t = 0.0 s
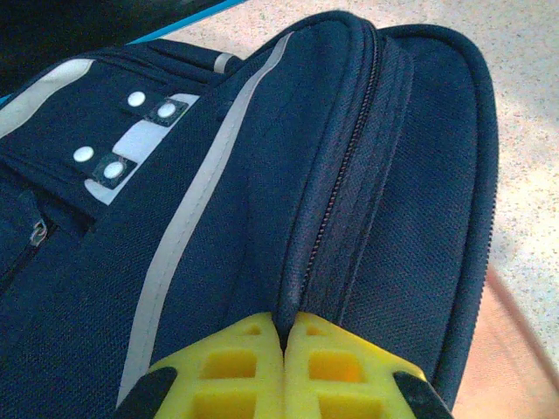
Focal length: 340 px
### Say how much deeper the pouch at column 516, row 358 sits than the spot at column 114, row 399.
Around 0.163 meters.

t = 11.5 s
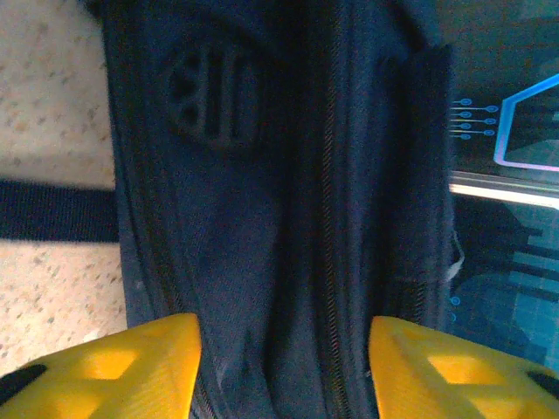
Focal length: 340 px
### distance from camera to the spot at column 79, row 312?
Around 0.165 meters.

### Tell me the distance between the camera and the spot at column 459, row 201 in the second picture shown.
Around 0.818 meters.

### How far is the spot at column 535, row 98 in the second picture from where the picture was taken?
Around 0.517 meters.

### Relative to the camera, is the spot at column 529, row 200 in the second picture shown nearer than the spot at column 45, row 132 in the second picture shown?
Nope.

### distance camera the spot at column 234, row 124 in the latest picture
Around 0.155 meters.

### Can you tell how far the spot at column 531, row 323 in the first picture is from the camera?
Around 0.287 meters.

